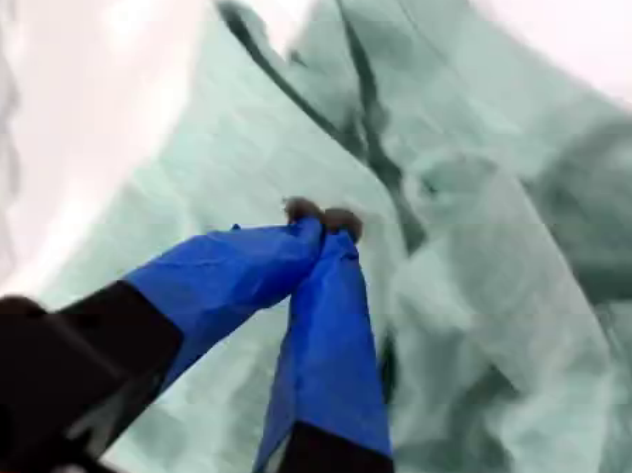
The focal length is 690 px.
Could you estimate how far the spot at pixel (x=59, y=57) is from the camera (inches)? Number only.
14.8
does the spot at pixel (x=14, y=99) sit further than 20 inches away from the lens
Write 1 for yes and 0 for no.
0
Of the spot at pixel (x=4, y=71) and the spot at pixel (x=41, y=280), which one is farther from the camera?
spot at pixel (x=4, y=71)
